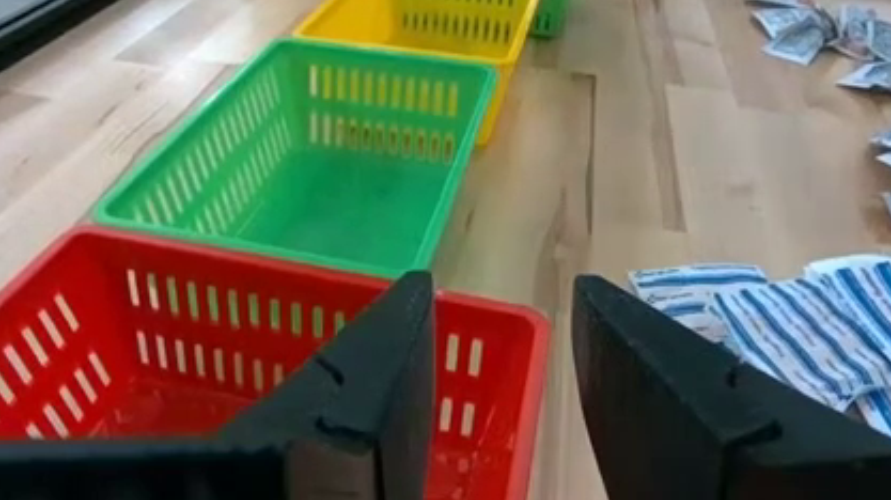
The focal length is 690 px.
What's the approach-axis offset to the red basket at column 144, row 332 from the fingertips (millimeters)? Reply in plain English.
Looking down the gripper's axis, the fingertips are behind the red basket at column 144, row 332 by 119 millimeters.

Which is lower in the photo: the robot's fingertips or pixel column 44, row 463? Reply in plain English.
In the photo, pixel column 44, row 463 appears lower than the robot's fingertips.

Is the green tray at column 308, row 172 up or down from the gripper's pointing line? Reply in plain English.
For pointing at the green tray at column 308, row 172, the required vertical shift in the tool frame is down.

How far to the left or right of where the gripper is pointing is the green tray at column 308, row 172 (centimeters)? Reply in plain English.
The side-to-side move that centers the gripper on the green tray at column 308, row 172 is 8.5 centimeters left.

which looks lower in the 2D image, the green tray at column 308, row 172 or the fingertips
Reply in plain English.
The fingertips are lower in the 2D image.

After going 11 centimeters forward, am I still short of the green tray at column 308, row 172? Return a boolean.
true

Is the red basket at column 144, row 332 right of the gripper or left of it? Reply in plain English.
With respect to the fingers, the red basket at column 144, row 332 is located on the left.

